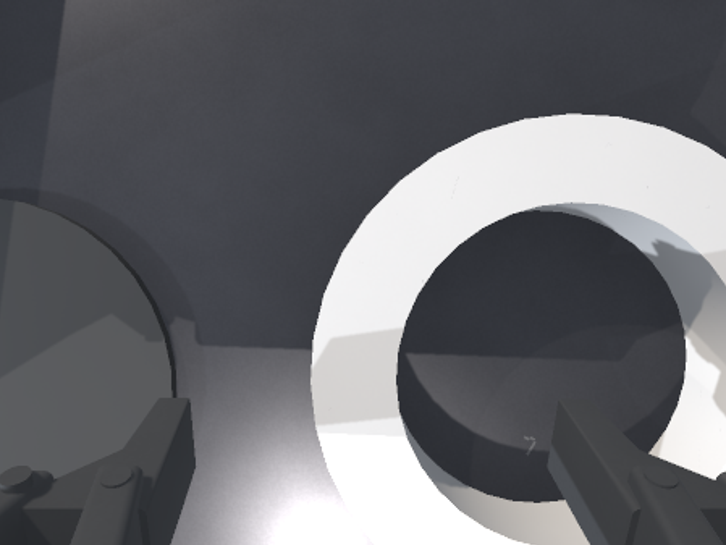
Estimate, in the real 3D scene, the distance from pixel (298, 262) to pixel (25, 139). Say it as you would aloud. Eight centimetres
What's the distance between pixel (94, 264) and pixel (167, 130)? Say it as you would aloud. Four centimetres
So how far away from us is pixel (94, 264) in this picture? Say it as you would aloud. Fourteen centimetres
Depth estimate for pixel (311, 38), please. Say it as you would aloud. Fifteen centimetres
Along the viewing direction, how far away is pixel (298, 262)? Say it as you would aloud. Fifteen centimetres
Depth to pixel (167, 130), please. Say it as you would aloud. Fifteen centimetres
